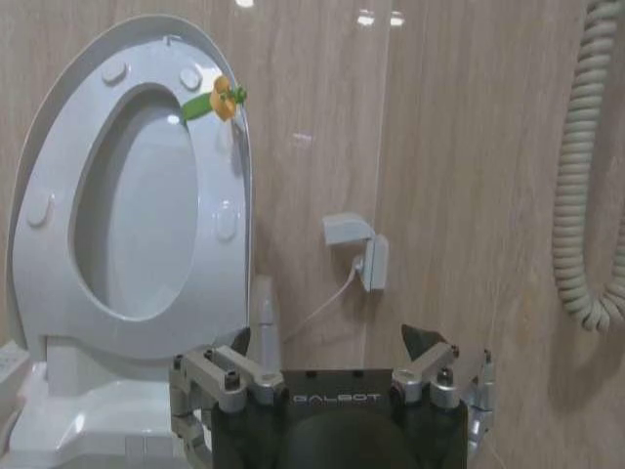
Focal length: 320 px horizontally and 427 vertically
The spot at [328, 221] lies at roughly 0.776 meters from the camera.
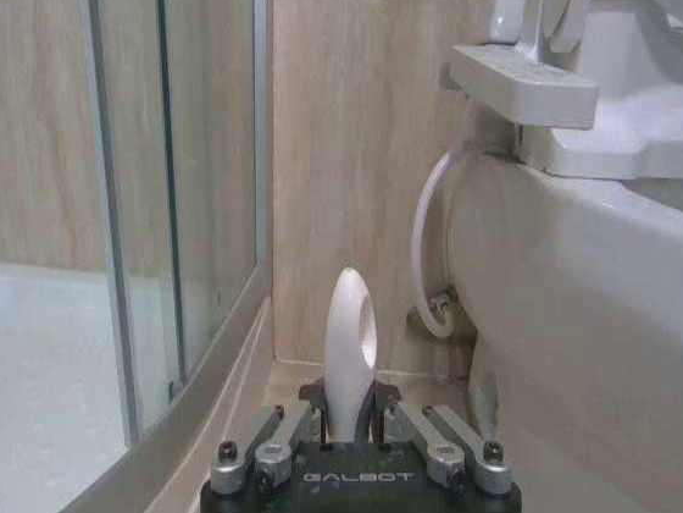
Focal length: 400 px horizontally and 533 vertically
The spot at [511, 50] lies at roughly 0.536 meters from the camera.
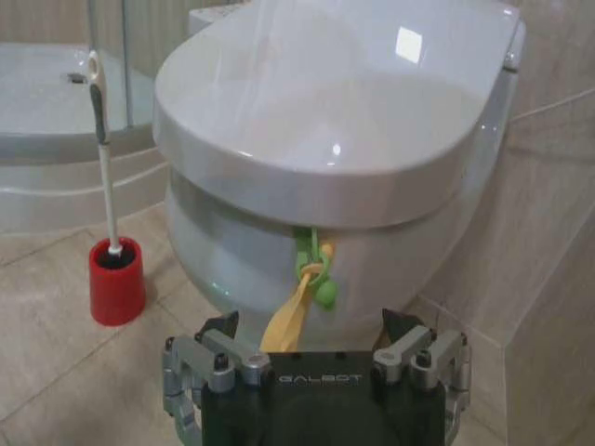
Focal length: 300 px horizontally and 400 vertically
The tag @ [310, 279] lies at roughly 0.243 meters from the camera.
